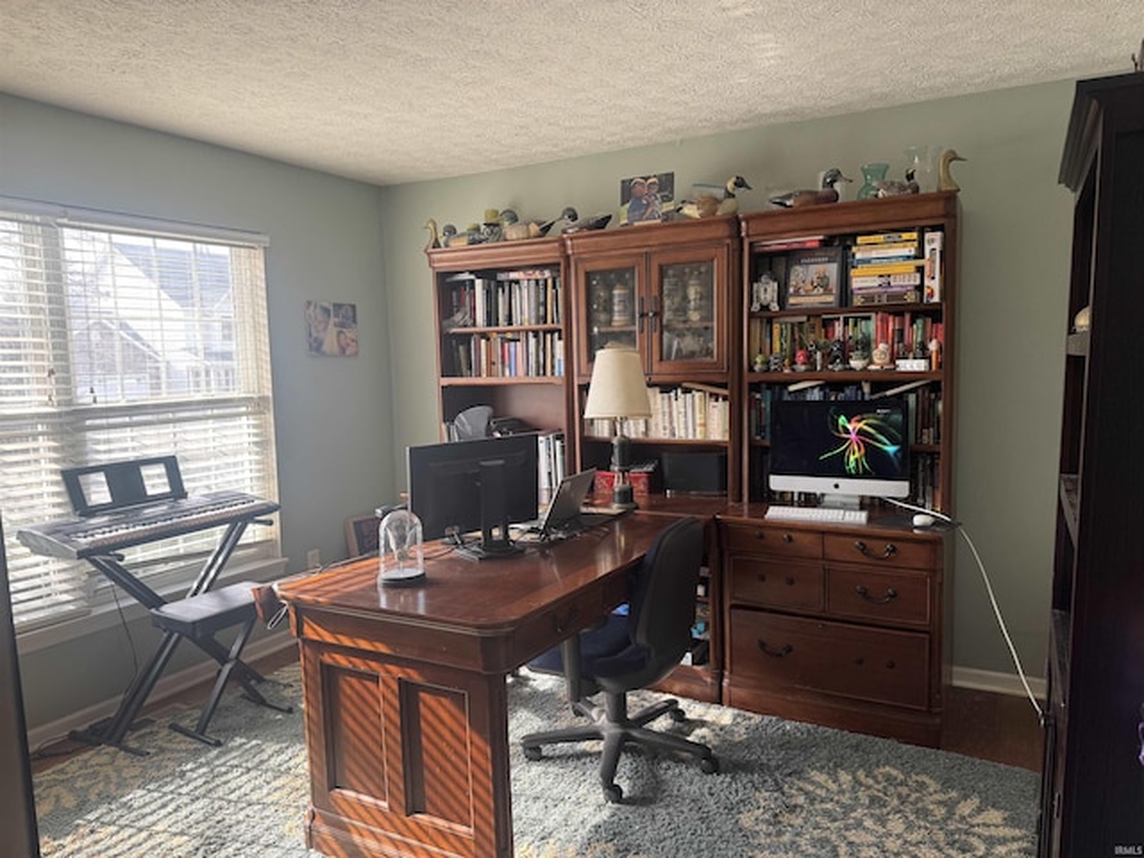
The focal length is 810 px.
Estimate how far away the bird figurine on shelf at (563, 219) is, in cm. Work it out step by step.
Opposite edges: (540, 233), (577, 211)
Physical span ≈ 21.6 cm
Span in pixels = √((577 - 540)² + (233 - 211)²) = 43 px
Distance = focal length · physical span / span in pixels = 810 · 21.6 / 43 = 406.9 cm
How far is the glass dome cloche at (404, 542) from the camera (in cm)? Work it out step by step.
Opposite edges: (401, 508), (401, 583)
Physical span ≈ 23.9 cm
Span in pixels = 583 - 508 = 75 px
Distance = focal length · physical span / span in pixels = 810 · 23.9 / 75 = 258.1 cm
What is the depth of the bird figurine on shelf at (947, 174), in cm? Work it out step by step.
Opposite edges: (954, 149), (942, 191)
Physical span ≈ 16.5 cm
Span in pixels = √((954 - 942)² + (191 - 149)²) = 44 px
Distance = focal length · physical span / span in pixels = 810 · 16.5 / 44 = 303.8 cm
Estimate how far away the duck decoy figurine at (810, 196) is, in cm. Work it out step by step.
Opposite edges: (772, 205), (842, 172)
Physical span ≈ 31.9 cm
Span in pixels = √((842 - 772)² + (205 - 172)²) = 77 px
Distance = focal length · physical span / span in pixels = 810 · 31.9 / 77 = 335.6 cm
